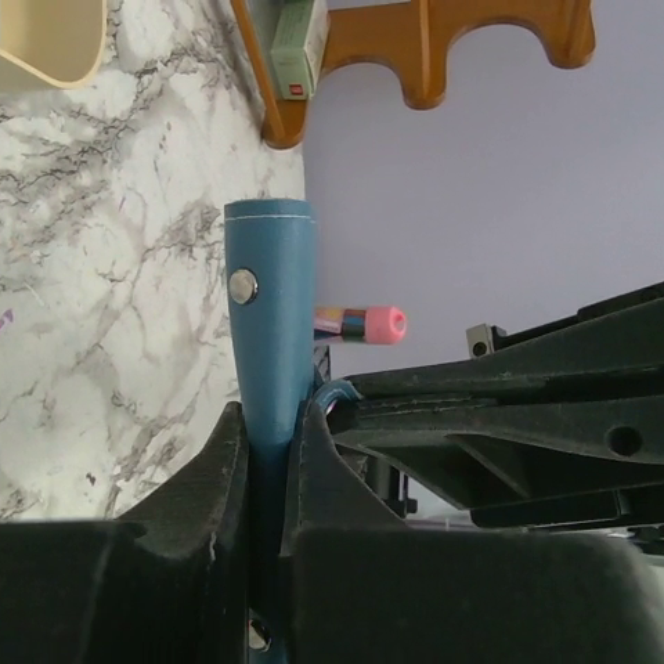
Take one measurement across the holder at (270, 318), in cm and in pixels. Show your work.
Actual size ≈ 1.6 cm
Opposite edges: (233, 340), (313, 340)
Size in the image = 313 − 233 = 80 px
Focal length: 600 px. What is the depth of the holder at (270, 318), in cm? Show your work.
Distance = focal length × actual size / size in the image = 600 × 1.6 / 80 = 12.0 cm
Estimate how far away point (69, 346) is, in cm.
30.0
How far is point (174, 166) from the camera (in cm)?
40.7
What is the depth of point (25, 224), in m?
0.27
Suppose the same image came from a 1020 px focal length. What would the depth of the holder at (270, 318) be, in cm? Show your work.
Distance = focal length × actual size / size in the image = 1020 × 1.6 / 80 = 20.4 cm
